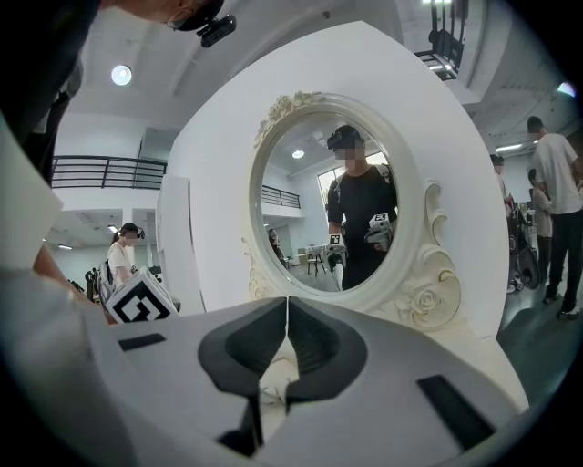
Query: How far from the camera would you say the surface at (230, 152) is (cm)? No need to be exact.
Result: It's roughly 61 cm from the lens.
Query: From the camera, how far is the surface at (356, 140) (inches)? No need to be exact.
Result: It's roughly 11 in from the lens.
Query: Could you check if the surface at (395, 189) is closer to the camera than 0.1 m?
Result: No.
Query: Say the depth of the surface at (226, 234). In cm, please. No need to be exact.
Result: I'd say 64 cm.
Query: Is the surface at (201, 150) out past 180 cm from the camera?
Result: No.
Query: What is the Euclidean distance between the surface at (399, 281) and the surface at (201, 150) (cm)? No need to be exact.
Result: About 143 cm apart.
